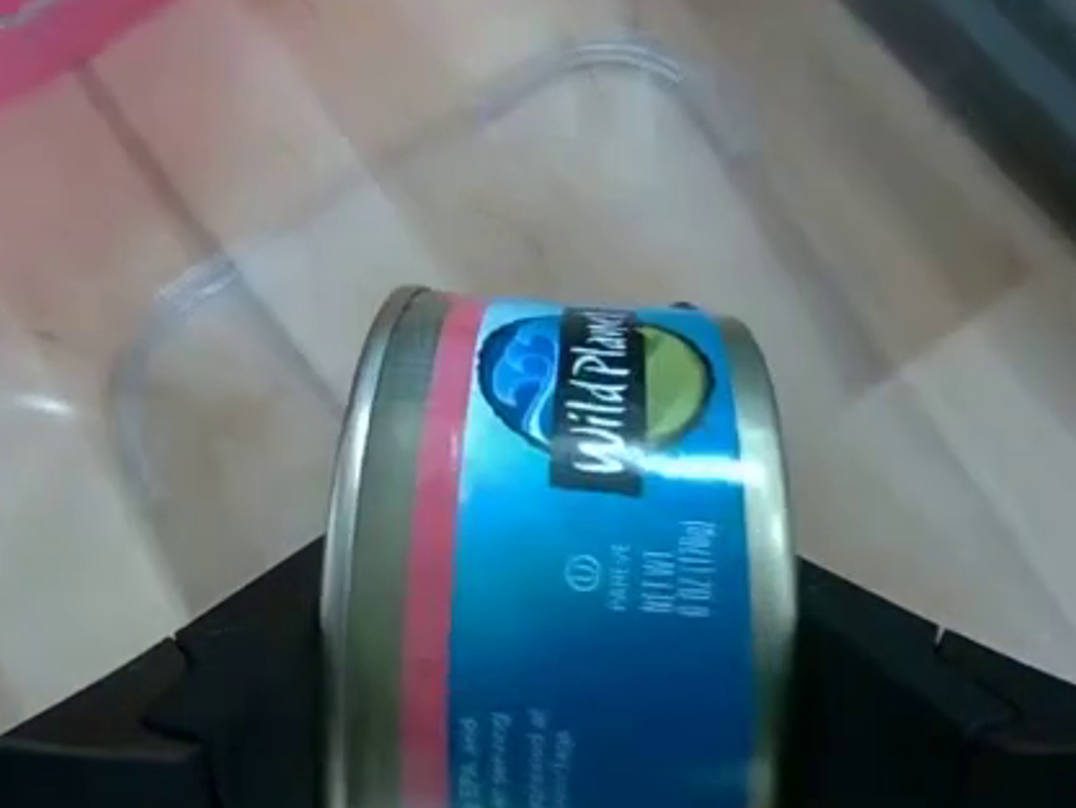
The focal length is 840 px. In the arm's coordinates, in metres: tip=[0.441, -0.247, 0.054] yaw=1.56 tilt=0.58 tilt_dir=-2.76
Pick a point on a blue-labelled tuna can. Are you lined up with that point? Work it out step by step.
Blue-labelled tuna can: at (566, 592)
Spot straight below the gripper: (548, 571)
Offset right in the picture ≈ 0.006 m
Offset up in the picture ≈ -0.002 m
Picture right, in the arm's axes = (cos(yaw), sin(yaw)) = (cos(1.56), sin(1.56)) = (0.011, 1.000)
Picture up, in the arm's axes = (-sin(yaw), cos(yaw)) = (-1.000, 0.011)
Move = offset right * picture right + offset up * picture up = 0.006 * (0.011, 1.000) + (-0.002) * (-1.000, 0.011) = (0.002, 0.006) m
Target = tip + move = (0.441, -0.247) + (0.002, 0.006) = (0.443, -0.241) m
Distance to move = sqrt(0.002^2 + 0.006^2) = 0.006 m
Lined up (within 0.02 m)? 0.006 < 0.02, so yes
